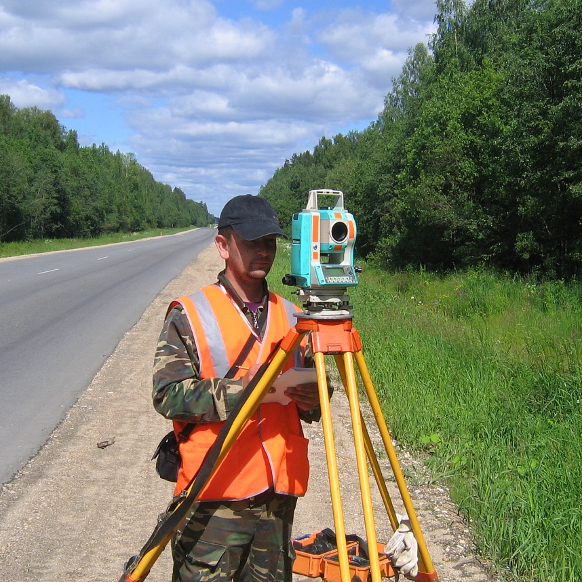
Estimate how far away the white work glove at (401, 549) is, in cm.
200.6
